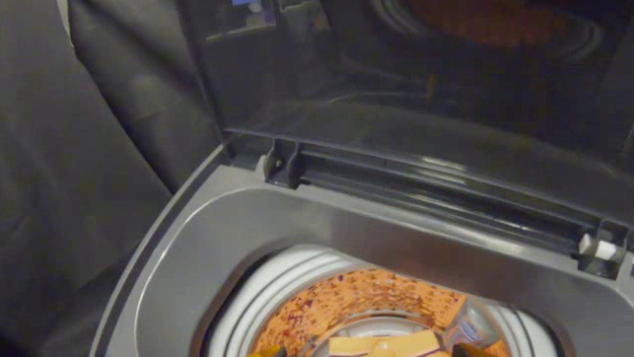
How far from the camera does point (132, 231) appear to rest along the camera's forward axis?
36.61 inches

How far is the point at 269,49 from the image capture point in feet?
0.597

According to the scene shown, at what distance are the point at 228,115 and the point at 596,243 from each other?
0.274 m

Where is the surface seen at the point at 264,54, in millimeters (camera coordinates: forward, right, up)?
(186, -36, 91)

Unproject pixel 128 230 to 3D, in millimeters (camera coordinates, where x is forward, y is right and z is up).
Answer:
(918, -644, -163)

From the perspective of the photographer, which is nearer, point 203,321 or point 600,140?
point 600,140

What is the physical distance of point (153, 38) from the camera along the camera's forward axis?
1.925 ft

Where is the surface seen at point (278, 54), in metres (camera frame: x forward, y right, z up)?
(0.182, -0.027, 0.088)

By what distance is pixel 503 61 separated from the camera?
12.7 cm

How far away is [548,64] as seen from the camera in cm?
11.3

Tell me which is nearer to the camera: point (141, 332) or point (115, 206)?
point (141, 332)

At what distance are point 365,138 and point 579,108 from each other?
0.130 metres

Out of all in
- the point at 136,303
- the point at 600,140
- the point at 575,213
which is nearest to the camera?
the point at 600,140

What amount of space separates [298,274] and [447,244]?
116 millimetres

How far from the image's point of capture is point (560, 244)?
148mm

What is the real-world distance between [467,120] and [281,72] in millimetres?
117

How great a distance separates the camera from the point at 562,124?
129 millimetres

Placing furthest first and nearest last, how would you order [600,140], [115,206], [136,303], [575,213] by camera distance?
[115,206] > [136,303] > [575,213] > [600,140]

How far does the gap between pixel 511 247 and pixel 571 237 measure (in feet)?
0.141

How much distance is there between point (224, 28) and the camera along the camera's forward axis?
0.588 feet

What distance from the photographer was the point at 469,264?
18.0 centimetres

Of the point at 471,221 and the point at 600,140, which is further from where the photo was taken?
the point at 471,221

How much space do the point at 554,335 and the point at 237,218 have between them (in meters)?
0.264
